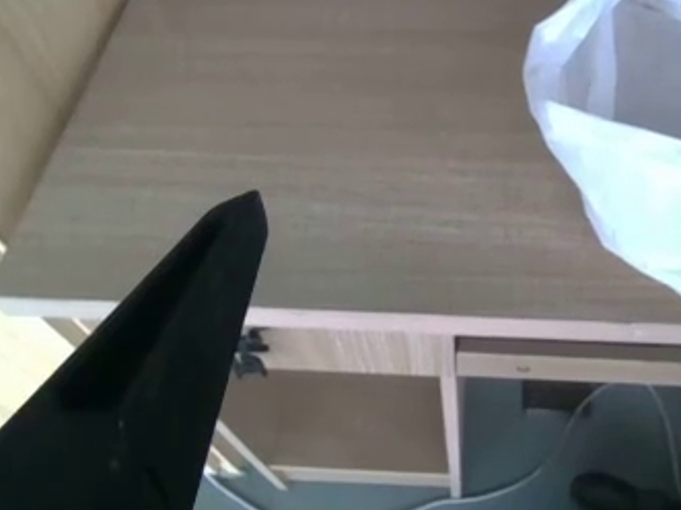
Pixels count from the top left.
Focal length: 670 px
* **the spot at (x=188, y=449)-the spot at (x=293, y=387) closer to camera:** The spot at (x=188, y=449)
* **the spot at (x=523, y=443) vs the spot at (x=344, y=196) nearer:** The spot at (x=344, y=196)
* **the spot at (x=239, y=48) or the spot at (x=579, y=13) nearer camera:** The spot at (x=579, y=13)
